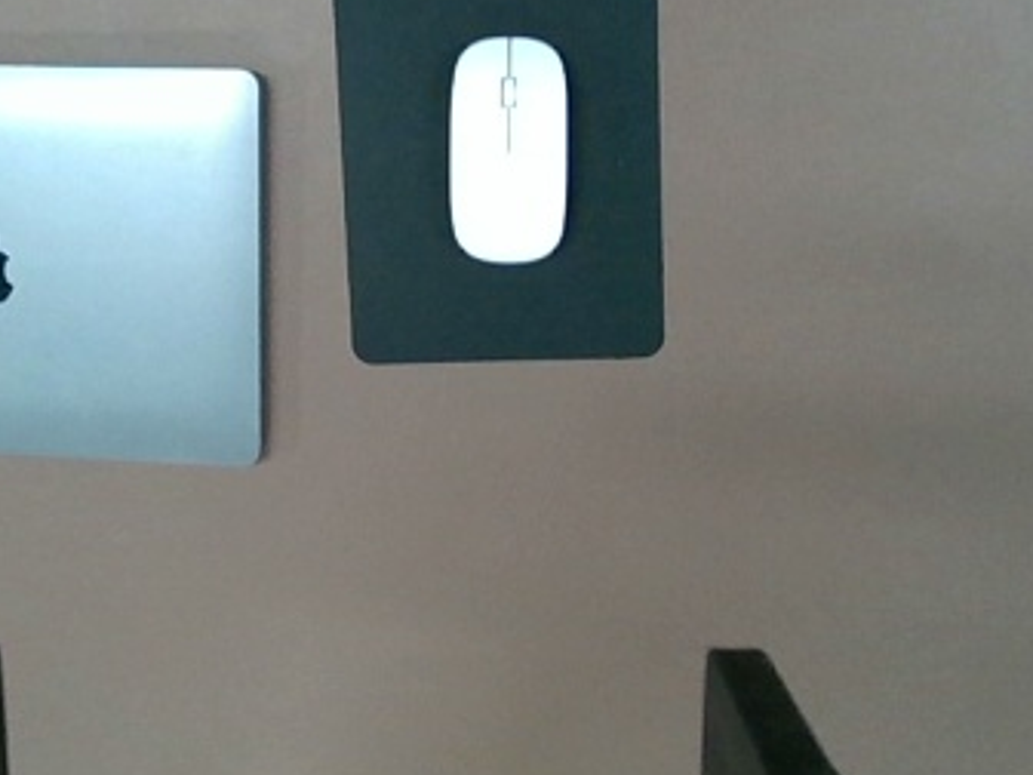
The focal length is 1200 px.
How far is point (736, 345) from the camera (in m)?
0.623
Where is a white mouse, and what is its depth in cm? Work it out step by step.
Position in the image: (511, 84)
Opposite edges: (508, 38), (508, 262)
Span in the image = 262 - 38 = 224 px
Real span ≈ 11.4 cm
Depth = focal length * real span / span in the image = 1200 * 11.4 / 224 = 61.1 cm
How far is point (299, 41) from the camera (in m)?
0.620
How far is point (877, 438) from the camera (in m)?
0.623
